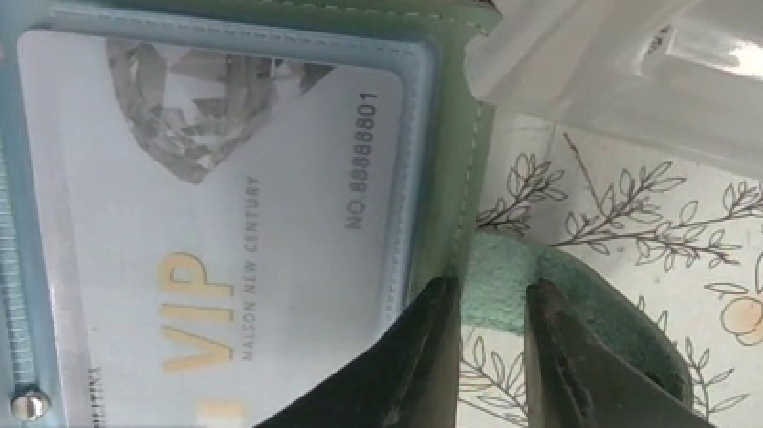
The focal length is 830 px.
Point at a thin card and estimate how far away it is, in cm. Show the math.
Location: (215, 155)
Edge pixels: (40, 232), (386, 236)
Size in pixels = sqrt((386 - 40)^2 + (236 - 232)^2) = 346 px
Physical size: about 5.5 cm
Depth = focal length * physical size / size in pixels = 830 * 5.5 / 346 = 13.2 cm
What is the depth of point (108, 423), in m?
0.152
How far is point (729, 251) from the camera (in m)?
0.158
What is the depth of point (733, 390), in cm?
17.6
